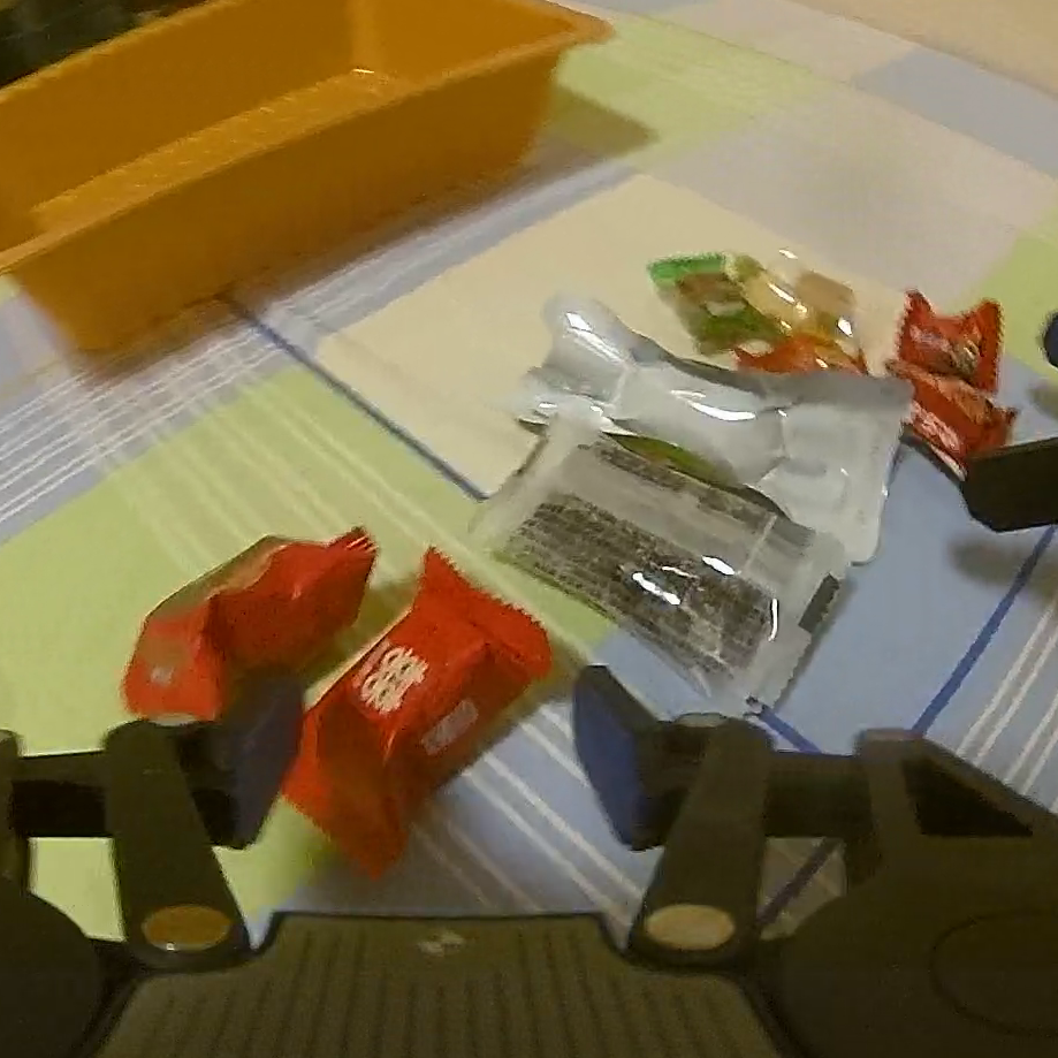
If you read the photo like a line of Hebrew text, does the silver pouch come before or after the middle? Before
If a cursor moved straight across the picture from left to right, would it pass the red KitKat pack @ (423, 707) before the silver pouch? Yes
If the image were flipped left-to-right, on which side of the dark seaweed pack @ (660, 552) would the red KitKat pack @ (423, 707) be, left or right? Right
